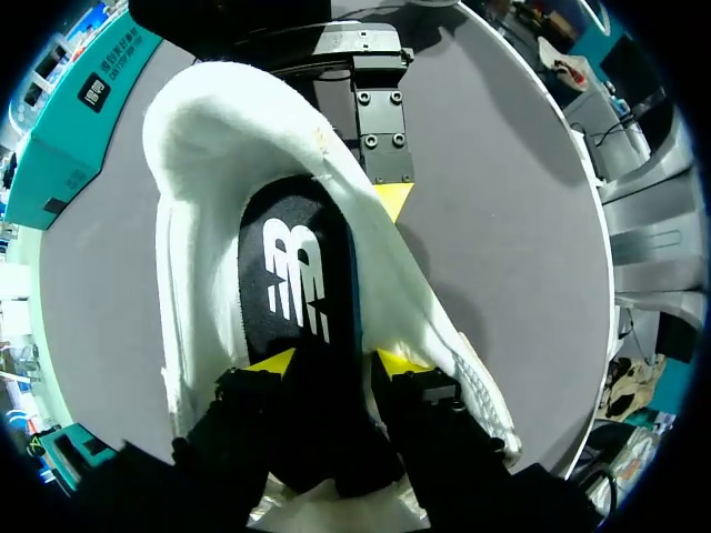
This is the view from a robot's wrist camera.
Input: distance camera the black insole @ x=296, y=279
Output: 11.2 cm
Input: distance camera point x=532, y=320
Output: 14.6 cm
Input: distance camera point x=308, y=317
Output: 11.2 cm
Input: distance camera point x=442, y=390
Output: 6.5 cm
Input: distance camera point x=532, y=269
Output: 14.9 cm
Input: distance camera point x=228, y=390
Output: 6.3 cm
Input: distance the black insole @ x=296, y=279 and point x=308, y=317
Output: 1.9 cm
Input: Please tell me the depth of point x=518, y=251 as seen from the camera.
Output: 15.0 cm
